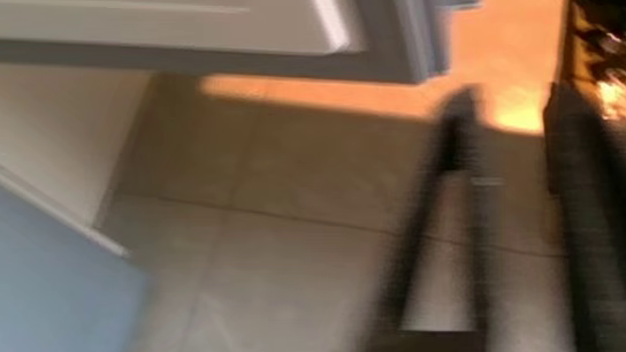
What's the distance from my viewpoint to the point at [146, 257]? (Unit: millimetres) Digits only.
1287
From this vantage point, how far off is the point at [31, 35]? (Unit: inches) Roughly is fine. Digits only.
17
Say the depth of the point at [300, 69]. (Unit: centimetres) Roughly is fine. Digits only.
40
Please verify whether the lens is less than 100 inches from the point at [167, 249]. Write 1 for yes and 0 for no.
1
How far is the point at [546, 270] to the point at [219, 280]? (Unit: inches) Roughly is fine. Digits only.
20
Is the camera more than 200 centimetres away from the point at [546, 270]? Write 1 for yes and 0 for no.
0
